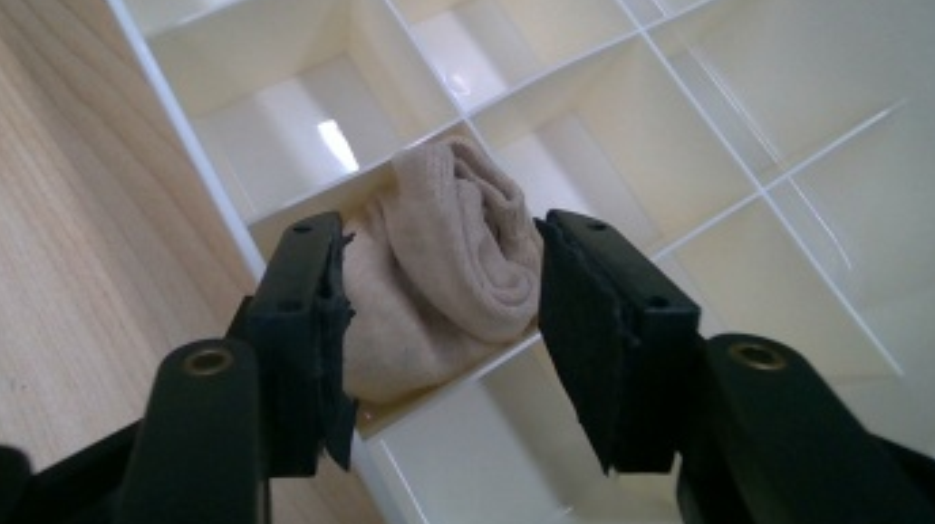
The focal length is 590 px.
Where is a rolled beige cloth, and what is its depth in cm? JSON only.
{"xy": [449, 264], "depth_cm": 14.2}
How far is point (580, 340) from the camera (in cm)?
8.3
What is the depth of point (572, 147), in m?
0.210
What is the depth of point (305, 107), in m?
0.201
